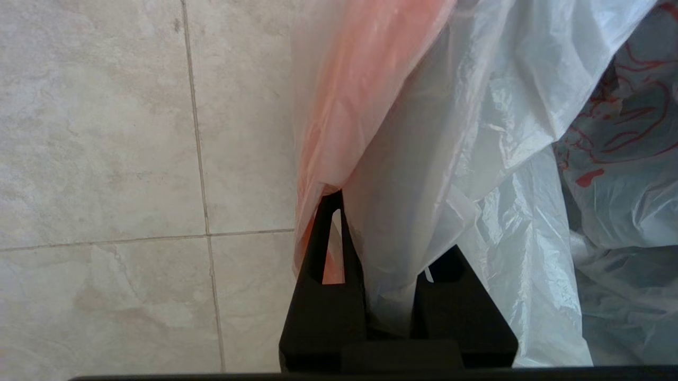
Query: Under 600 millimeters from the camera, pixel (131, 305)?
Result: Yes.
Query: does the camera sit more than 500 millimeters from pixel (56, 178)
Result: No.
Query: the camera and pixel (113, 243) more than 600 millimeters apart?
Result: No.
Query: camera to pixel (223, 278) distance pls
Answer in mm. No need to be exact.
Result: 365
Query: How far does pixel (46, 184) lie from the point of view of this shot (mm)? No need to be exact.
Result: 310
Query: Give me the depth of pixel (122, 309). Answer in mm. No need to be exact.
Result: 356
Query: What's the z-distance of pixel (248, 221) from the camera (mm)? No need to be exact.
Result: 354
